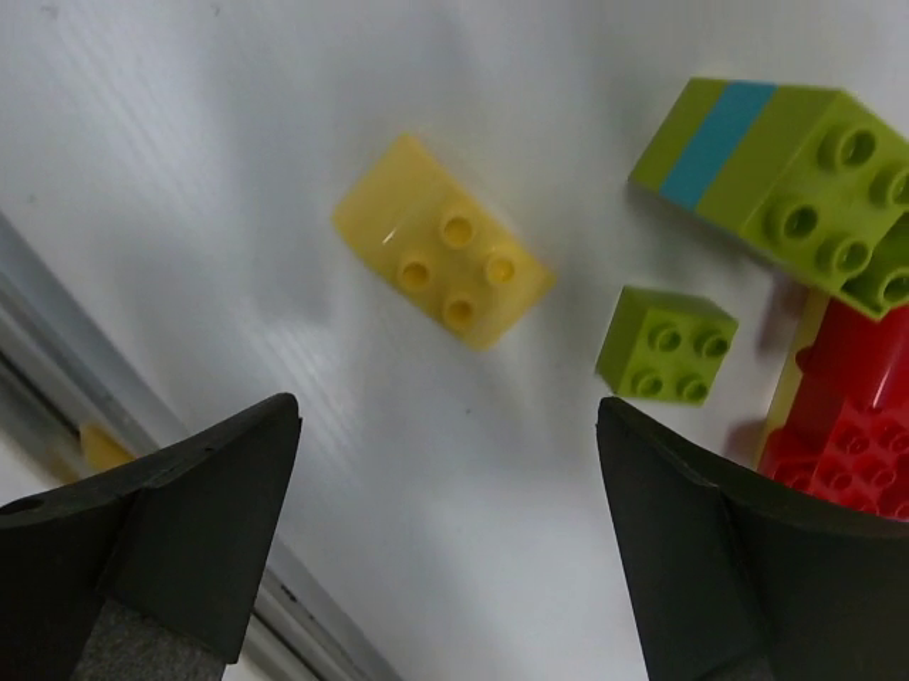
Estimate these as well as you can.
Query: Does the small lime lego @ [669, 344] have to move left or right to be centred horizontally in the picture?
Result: left
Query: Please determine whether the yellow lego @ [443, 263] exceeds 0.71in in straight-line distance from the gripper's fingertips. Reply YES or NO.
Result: YES
